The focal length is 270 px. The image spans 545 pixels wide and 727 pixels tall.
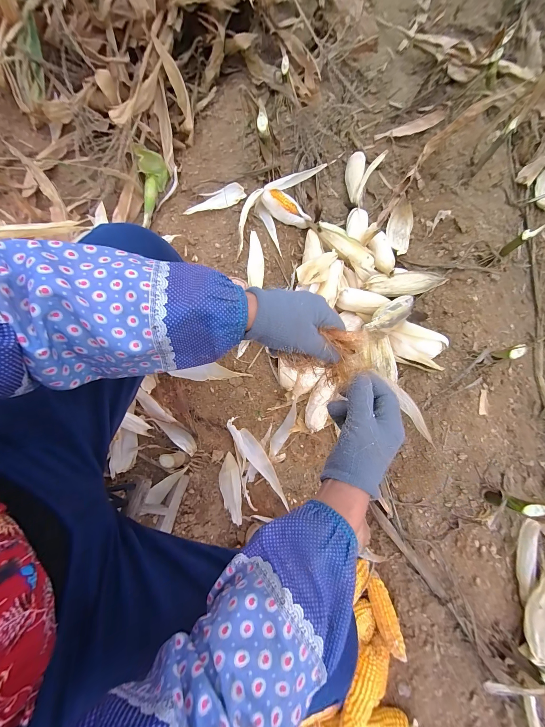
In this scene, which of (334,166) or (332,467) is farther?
(334,166)

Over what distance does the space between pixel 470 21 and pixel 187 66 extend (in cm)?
112.7

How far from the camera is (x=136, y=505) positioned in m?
0.420

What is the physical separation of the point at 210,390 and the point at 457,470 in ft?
2.043

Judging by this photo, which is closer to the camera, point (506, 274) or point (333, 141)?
point (506, 274)

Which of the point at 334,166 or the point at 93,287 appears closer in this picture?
the point at 93,287

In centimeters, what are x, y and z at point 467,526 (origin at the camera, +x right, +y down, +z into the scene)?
(43.5, 36.2, 60.0)

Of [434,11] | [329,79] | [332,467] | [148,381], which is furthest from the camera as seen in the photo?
[434,11]

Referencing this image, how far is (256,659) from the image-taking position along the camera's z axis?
0.186 meters

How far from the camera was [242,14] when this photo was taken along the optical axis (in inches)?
35.67

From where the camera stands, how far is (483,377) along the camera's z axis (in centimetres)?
68.7

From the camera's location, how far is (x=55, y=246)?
0.224 m

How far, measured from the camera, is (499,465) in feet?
2.146

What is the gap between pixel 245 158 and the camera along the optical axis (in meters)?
0.862

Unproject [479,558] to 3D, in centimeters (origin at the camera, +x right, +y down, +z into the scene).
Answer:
(45.3, 42.6, 58.8)

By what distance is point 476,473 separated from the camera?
2.087 ft

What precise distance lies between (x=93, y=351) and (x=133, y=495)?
0.294 meters

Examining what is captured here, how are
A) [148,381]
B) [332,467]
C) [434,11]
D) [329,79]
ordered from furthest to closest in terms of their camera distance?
[434,11] → [329,79] → [148,381] → [332,467]

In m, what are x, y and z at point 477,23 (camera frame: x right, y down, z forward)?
(0.802, -1.332, 1.057)

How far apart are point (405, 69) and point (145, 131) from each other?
3.554ft

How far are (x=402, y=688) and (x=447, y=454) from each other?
47.1 centimetres

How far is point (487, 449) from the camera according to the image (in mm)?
649

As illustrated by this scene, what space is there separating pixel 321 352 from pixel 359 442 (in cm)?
9.7
